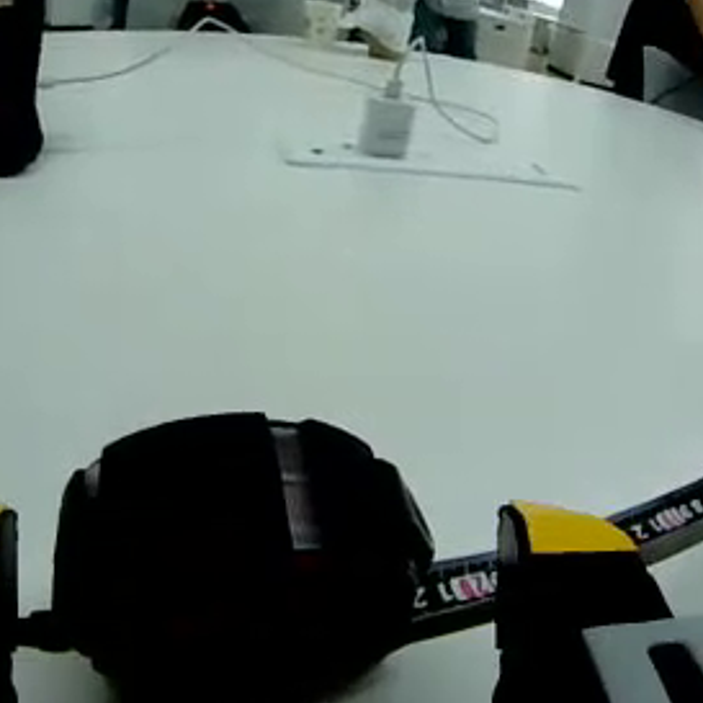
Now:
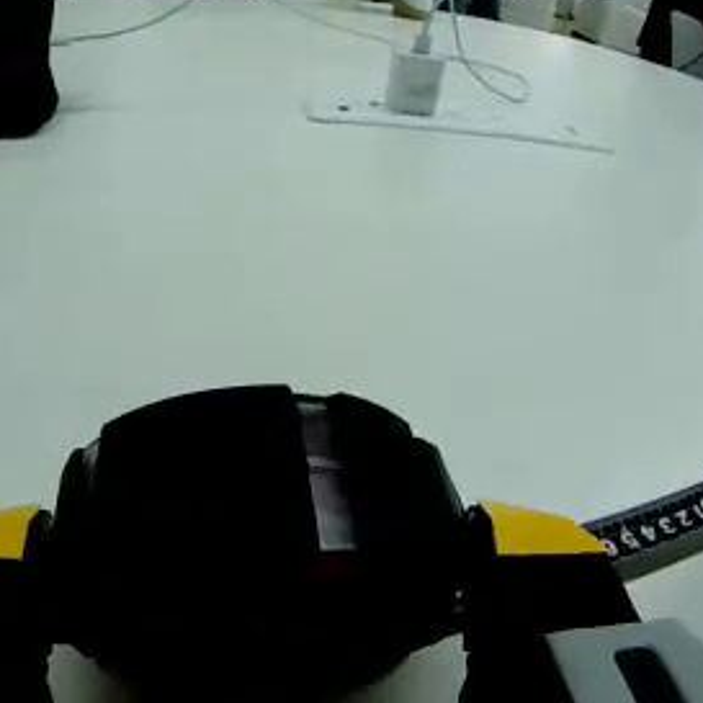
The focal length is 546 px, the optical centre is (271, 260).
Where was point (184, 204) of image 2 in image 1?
[164, 245]
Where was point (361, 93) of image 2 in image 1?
[335, 137]
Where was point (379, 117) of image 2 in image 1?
[352, 159]
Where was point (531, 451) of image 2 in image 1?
[493, 475]
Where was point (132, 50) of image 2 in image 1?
[114, 90]
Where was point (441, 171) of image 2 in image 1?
[411, 212]
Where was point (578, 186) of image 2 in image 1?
[544, 224]
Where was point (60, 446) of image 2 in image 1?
[61, 469]
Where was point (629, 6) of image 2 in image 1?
[603, 39]
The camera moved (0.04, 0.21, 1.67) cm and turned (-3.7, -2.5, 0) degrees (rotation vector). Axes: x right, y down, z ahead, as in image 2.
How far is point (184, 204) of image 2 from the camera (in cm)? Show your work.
In image 1: (164, 245)
Lens distortion: small
Corrected for the turn = (164, 245) rotated by (3.7, 2.5, 0) degrees = (188, 210)
Shift in y = 210 − 204 = 6 px, too small to triangulate
Depth ≈ 31.3 cm
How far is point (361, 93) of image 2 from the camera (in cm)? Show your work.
In image 1: (335, 137)
Lens distortion: too large to triangulate
Depth ≈ 49.7 cm
